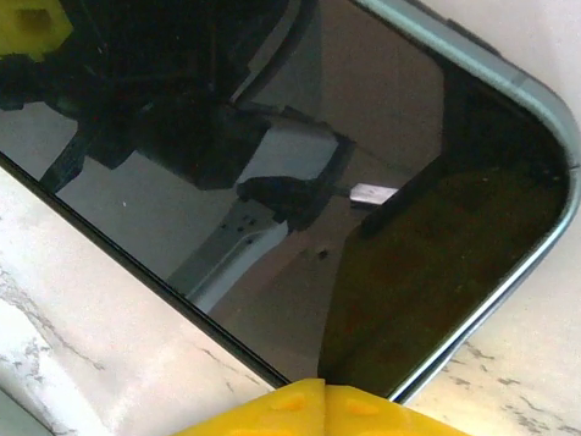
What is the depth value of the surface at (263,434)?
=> ~7.1 cm
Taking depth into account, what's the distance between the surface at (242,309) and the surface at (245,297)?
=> ~0.4 cm
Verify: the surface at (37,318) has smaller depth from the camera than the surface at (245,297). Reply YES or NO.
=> NO
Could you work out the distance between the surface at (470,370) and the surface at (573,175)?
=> ~4.0 cm
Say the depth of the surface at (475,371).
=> ~8.5 cm
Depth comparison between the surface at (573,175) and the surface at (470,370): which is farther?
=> the surface at (470,370)
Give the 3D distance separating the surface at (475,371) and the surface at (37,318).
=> ~12.6 cm
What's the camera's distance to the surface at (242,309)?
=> ~10.3 cm
